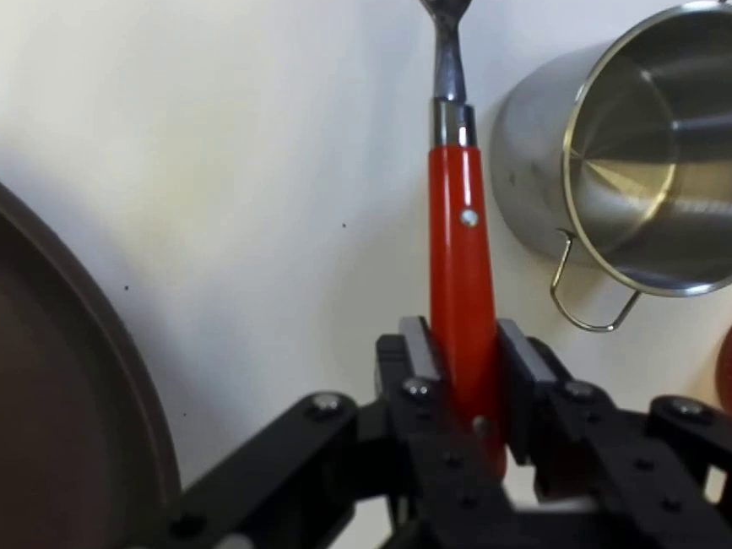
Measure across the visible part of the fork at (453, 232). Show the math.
True span ~ 1.6 cm
Edges: (428, 234), (487, 230)
Apparent span = sqrt((487 - 428)**2 + (234 - 230)**2) = 59 px
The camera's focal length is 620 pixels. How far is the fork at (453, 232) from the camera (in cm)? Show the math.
Distance = focal length * true span / apparent span = 620 * 1.6 / 59 = 16.8 cm
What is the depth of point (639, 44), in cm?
23.0
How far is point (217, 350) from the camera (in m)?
0.259
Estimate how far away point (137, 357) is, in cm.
19.6
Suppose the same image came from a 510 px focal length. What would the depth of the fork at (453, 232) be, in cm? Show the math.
Distance = focal length * true span / apparent span = 510 * 1.6 / 59 = 13.8 cm
